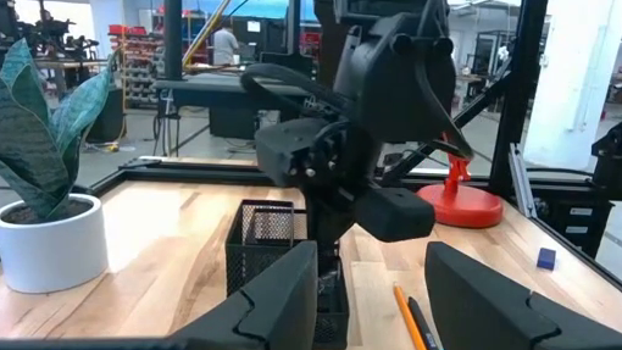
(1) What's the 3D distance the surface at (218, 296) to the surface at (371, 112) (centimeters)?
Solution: About 27.3 centimeters, straight-line.
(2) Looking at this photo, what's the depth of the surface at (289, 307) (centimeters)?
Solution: About 7.0 centimeters.
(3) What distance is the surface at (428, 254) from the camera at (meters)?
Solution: The depth is 0.099 meters.
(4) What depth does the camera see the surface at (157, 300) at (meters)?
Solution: It's 0.405 meters away.
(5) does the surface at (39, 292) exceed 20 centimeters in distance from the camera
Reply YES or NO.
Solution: YES.
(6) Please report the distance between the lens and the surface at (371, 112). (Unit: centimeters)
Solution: Somewhere near 24.9 centimeters.
